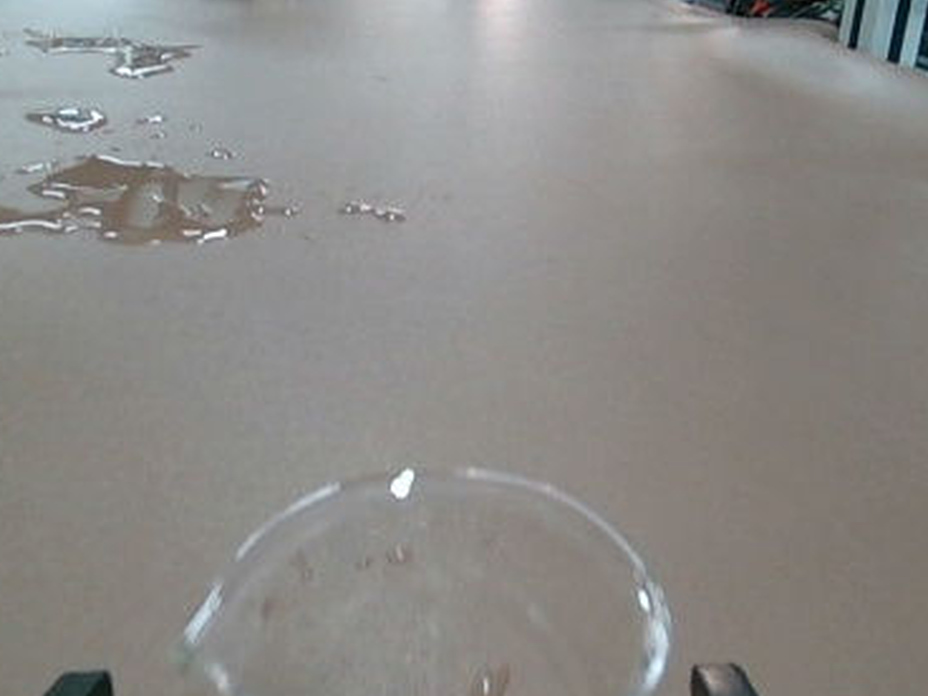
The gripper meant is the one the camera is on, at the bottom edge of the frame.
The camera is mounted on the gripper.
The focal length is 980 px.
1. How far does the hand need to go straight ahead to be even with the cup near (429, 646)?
Roughly 0.8 inches.
